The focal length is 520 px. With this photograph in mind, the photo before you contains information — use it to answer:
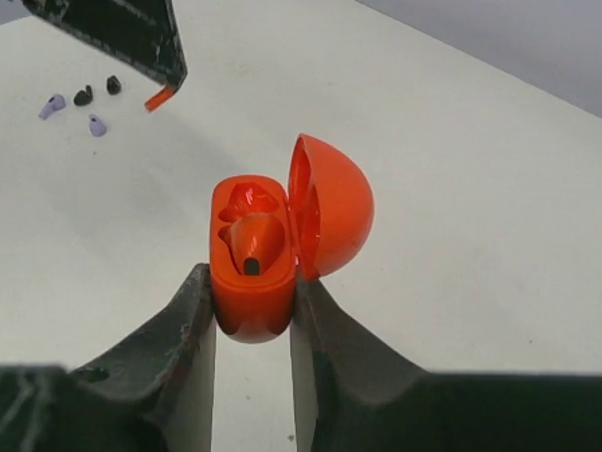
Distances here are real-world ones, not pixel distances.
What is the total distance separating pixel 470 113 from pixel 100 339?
1.377 feet

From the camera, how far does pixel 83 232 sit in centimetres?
40.1

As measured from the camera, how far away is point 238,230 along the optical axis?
0.123 meters

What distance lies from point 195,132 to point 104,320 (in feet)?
0.701

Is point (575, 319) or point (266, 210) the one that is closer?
point (266, 210)

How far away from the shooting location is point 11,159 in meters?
0.448

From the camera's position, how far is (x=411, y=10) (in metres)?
0.687

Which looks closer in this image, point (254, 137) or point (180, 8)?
point (254, 137)

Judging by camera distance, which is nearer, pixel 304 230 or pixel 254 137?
pixel 304 230

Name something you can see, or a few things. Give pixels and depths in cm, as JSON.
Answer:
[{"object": "orange charging case", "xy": [249, 314], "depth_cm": 11.9}]

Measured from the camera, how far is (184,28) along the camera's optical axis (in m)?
0.628

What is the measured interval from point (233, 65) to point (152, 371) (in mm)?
546

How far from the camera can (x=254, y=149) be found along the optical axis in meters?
0.483

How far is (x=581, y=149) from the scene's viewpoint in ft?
1.717

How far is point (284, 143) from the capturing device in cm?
49.3

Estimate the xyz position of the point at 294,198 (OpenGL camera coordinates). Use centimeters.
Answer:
(-0.2, 0.7, -13.7)

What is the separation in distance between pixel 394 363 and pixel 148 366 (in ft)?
0.125

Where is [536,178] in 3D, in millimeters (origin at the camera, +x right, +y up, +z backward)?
(213, 43, -488)
